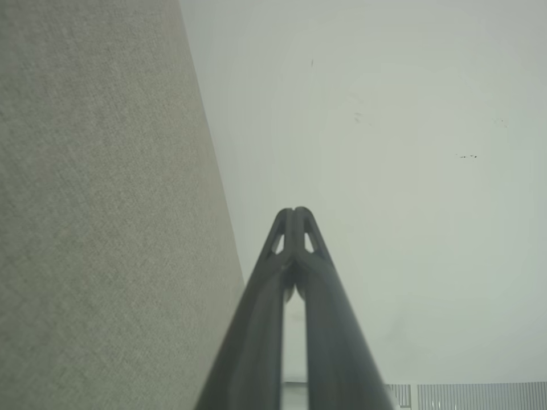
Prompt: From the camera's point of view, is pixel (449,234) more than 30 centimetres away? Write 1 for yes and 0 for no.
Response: 1

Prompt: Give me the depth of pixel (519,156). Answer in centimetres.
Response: 55.3

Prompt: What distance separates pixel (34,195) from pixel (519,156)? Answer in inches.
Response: 30.9

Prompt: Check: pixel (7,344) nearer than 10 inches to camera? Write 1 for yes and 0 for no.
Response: 1

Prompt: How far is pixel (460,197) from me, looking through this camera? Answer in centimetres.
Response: 63.2

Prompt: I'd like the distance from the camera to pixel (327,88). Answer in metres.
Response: 0.531

